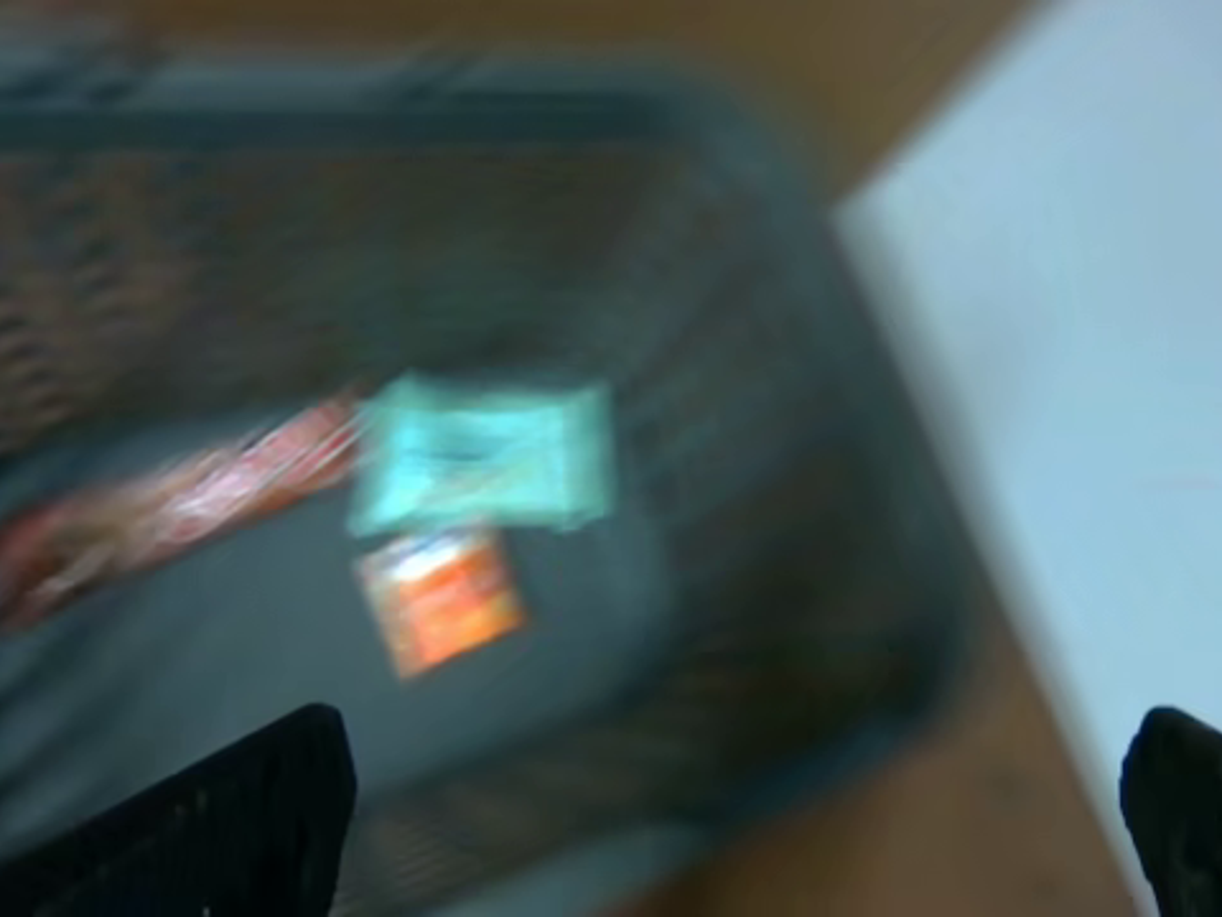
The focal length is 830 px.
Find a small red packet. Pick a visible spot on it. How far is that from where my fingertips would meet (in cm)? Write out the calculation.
Where the fingertips would meet: at (722, 752), depth ≈ 9.5 cm
Small red packet: at (434, 576), depth ≈ 48.3 cm
Forward = object depth - fingertip depth = 48.3 - 9.5 = 38.8 cm
Right of the fingertips ≈ -17.3 cm
Down from the fingertips ≈ 3.5 cm
Straight-line distance = √(forward² + right² + down²) = √(38.8² + (-17.3)² + 3.5²) = 42.6 cm
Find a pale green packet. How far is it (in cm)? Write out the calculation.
Location: (497, 457)
Edges: (360, 458), (609, 448)
Span in pixels = √((609 - 360)² + (458 - 448)²) = 249 px
Real span ≈ 15.3 cm
Distance from the camera = focal length × real span / span in pixels = 830 × 15.3 / 249 = 51.0 cm
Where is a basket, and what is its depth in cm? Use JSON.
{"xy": [230, 233], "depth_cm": 31.4}
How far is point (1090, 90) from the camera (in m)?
0.588
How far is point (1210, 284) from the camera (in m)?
0.544
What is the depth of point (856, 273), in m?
0.366
